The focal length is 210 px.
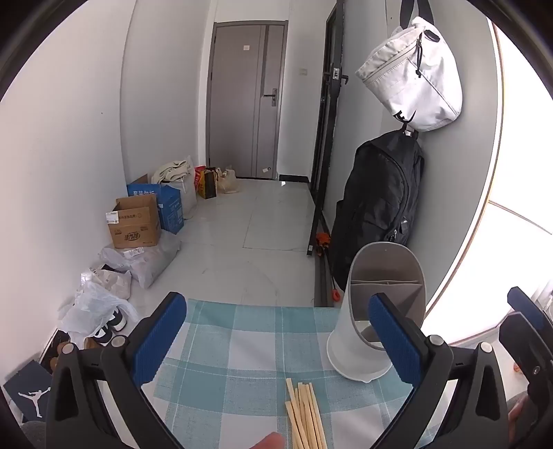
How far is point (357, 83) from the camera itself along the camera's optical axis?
2.791ft

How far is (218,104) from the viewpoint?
6.835ft

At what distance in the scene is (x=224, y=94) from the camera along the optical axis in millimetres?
2019

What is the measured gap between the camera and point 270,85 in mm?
1956

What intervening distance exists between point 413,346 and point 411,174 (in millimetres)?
473

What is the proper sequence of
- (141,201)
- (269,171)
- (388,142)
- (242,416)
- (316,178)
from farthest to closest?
1. (269,171)
2. (316,178)
3. (141,201)
4. (388,142)
5. (242,416)

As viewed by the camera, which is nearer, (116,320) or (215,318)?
(215,318)

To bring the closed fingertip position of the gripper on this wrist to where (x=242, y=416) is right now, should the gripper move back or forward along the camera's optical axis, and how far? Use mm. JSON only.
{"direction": "forward", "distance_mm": 70}

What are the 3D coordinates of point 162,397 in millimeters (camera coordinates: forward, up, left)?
(199, -223, 157)

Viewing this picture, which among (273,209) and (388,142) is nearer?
(388,142)

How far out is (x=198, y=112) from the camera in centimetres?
205.1

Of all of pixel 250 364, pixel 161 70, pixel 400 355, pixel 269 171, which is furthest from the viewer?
pixel 269 171

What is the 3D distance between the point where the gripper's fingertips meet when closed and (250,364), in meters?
0.217

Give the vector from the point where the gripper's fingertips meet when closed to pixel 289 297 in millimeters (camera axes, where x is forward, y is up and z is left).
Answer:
(830, -253, -62)

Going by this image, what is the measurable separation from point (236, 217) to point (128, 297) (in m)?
0.999

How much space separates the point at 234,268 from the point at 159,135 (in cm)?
123.7

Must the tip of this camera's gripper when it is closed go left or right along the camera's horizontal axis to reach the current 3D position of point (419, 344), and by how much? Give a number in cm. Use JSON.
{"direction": "right", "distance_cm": 5.6}

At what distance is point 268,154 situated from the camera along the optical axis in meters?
2.408

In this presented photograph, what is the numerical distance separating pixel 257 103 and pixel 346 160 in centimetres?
158.0

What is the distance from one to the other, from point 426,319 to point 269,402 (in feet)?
1.510

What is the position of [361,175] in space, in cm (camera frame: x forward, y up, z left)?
(52.2, 16.1, -22.9)

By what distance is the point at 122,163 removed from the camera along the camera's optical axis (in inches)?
38.34

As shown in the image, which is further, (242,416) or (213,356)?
(213,356)

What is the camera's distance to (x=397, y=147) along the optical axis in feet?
1.407

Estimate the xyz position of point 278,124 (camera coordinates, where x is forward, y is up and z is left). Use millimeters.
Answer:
(2195, 1274, -31)

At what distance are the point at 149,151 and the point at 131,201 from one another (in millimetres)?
581

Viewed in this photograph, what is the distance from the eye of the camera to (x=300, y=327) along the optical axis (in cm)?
34.3
